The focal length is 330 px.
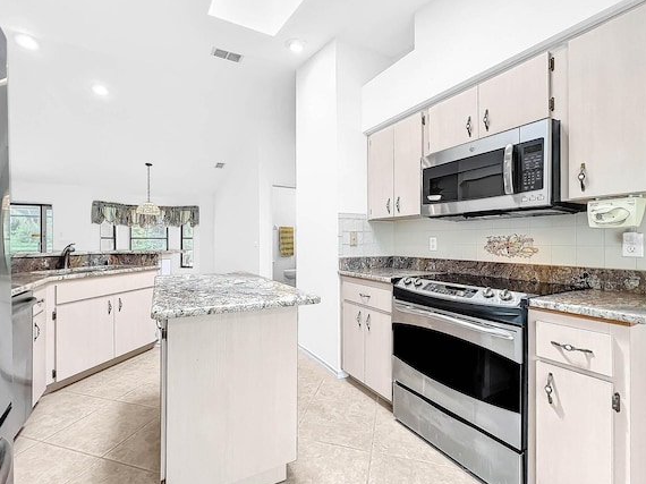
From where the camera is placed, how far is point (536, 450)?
1425 millimetres

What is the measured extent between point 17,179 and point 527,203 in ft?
26.0

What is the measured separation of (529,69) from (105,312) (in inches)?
133

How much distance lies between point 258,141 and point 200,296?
12.9ft

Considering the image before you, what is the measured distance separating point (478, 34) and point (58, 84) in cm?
475

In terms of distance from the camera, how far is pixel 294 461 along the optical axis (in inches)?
65.9

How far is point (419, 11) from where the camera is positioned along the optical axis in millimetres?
2403

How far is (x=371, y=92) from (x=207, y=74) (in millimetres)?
2167

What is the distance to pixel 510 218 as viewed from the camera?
2.16 metres

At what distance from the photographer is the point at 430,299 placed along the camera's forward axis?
1.85 meters

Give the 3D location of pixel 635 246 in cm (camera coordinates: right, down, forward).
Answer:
(146, 2, 162)

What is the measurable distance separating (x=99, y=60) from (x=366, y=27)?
10.3 ft

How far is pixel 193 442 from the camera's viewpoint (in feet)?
4.23

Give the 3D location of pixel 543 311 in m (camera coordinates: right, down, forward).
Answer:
(0.90, 0.28, 1.40)

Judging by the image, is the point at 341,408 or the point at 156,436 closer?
the point at 156,436

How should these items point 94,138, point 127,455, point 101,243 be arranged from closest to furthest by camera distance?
point 127,455
point 94,138
point 101,243

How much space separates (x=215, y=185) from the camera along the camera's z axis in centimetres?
732

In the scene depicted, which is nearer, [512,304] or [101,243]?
[512,304]

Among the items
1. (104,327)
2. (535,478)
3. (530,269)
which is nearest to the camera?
(535,478)

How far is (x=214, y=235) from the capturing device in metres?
7.87

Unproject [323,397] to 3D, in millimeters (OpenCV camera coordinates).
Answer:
(-1, 1120, 2397)

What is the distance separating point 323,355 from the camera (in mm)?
2925
